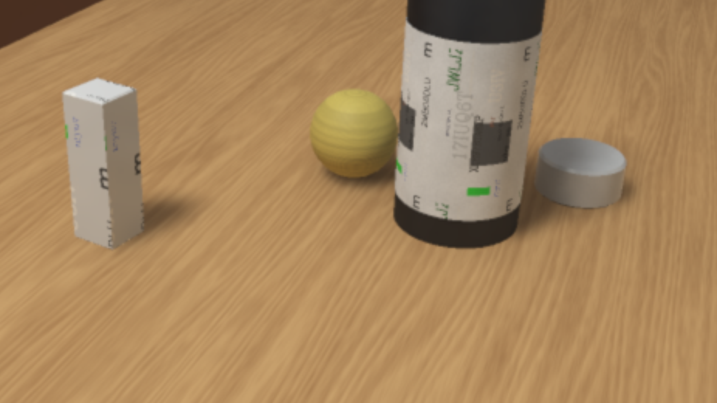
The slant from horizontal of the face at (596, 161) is 0 deg.
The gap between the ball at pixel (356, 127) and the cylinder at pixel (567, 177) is 2.9 inches.
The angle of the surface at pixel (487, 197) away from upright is 0 deg.
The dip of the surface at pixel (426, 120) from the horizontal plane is 90 deg.
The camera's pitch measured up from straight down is 63 deg.
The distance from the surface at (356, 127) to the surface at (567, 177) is 4.3 inches.
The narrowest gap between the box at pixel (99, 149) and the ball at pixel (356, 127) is 3.8 inches.
